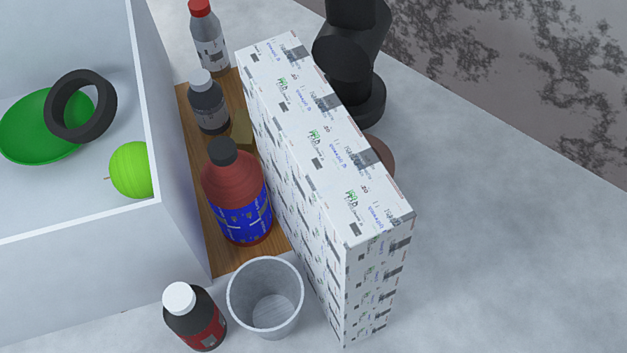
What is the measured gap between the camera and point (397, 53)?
41.78 inches

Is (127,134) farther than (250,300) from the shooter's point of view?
Yes

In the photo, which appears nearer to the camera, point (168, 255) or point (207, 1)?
point (168, 255)

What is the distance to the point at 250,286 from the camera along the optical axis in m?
0.592

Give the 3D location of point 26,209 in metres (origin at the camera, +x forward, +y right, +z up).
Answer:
(0.707, -0.390, -0.044)

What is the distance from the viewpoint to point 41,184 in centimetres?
72.6

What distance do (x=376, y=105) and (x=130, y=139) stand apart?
361 mm

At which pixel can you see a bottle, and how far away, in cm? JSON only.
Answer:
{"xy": [208, 38], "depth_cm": 74.7}

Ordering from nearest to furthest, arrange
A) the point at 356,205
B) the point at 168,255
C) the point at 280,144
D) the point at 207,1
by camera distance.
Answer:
1. the point at 356,205
2. the point at 280,144
3. the point at 168,255
4. the point at 207,1

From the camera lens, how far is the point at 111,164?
2.160ft

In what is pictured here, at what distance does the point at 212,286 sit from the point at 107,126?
271mm

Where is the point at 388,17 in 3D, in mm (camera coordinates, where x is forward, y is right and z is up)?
(655, 95, 200)

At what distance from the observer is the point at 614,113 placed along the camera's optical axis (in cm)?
80.6

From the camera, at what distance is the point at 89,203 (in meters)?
0.707

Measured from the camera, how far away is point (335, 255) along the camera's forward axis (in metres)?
0.390

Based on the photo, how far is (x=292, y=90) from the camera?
0.418m

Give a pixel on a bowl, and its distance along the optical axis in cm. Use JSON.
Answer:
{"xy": [33, 133], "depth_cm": 76.8}

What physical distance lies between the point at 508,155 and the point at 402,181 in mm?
155

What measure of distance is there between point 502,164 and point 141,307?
1.664 feet
